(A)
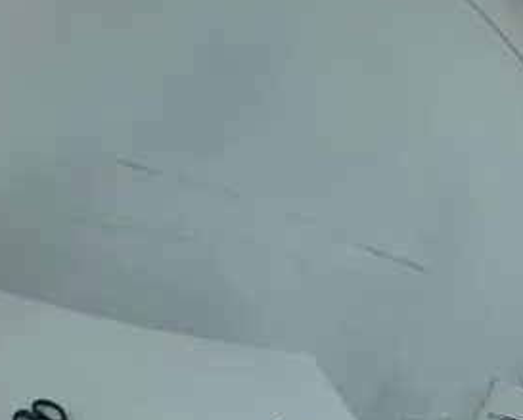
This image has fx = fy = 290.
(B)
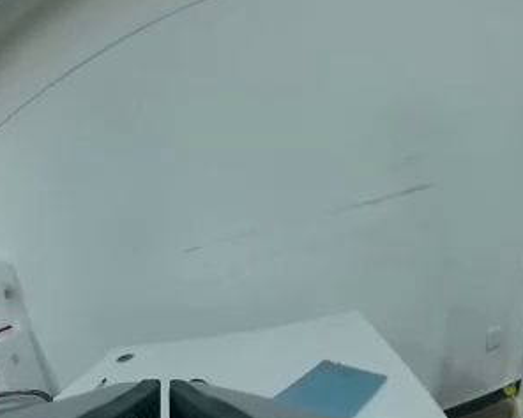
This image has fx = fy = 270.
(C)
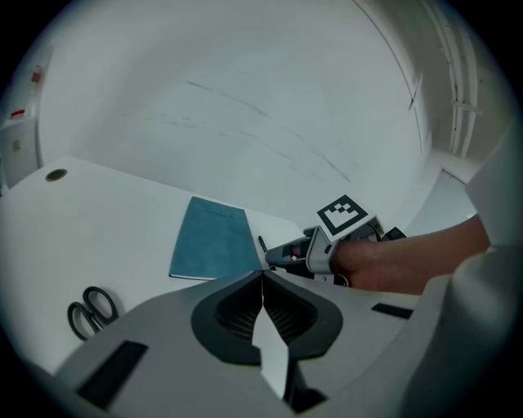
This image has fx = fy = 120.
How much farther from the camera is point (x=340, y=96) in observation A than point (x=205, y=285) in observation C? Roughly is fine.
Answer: 79cm.
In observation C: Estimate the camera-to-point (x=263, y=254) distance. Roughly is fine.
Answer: 27cm.
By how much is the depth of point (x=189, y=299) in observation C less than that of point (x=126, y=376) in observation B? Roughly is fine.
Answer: 57cm.
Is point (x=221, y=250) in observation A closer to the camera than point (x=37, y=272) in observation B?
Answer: Yep.
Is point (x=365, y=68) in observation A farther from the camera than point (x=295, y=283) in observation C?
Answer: Yep.
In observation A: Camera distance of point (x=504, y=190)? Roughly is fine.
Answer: 97cm.
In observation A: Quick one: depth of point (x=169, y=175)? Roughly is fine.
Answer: 81cm.
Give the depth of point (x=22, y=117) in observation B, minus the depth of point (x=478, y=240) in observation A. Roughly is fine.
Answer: 16cm.
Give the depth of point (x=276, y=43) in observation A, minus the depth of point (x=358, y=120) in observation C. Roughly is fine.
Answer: 34cm.
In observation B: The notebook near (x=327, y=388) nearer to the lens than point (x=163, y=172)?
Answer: Yep.
